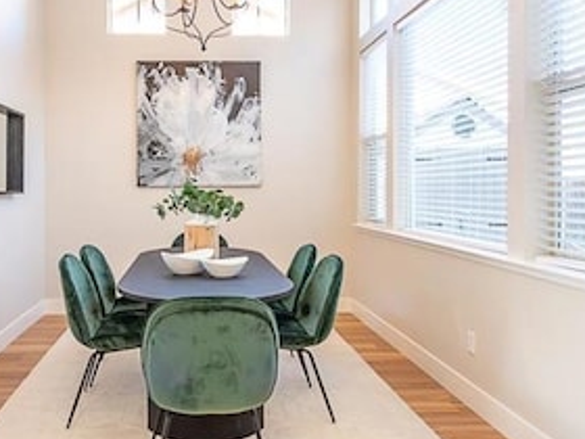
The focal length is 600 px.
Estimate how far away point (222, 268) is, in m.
3.008
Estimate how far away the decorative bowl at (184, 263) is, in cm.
315.4
